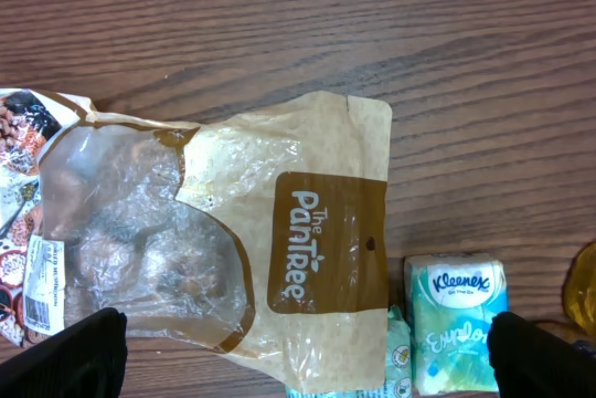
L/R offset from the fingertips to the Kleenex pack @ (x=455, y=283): right: 3 in
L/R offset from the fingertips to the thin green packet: right: 2 in
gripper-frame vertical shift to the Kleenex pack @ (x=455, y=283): down: 2 in
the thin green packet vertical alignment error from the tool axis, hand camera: down: 4 in
